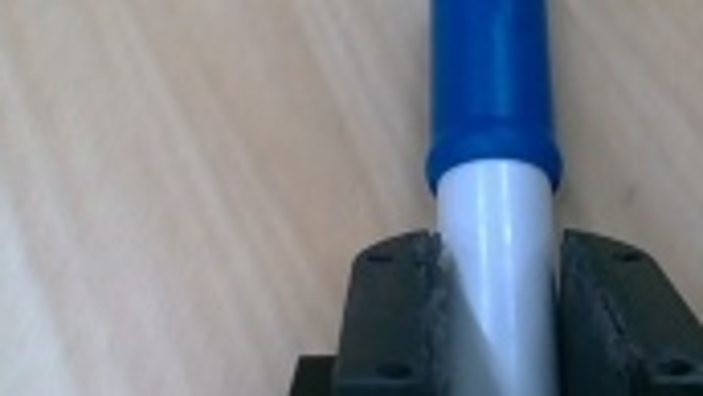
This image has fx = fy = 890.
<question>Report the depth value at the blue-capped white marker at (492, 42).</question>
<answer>10.3 cm.</answer>
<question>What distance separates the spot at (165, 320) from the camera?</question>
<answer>11.7 cm.</answer>
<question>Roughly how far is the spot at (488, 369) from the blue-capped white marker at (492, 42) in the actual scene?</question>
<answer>3.8 cm.</answer>
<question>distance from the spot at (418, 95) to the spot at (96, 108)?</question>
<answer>4.7 cm.</answer>
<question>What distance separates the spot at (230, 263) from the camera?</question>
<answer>12.0 cm.</answer>
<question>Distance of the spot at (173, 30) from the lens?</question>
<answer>13.9 cm.</answer>
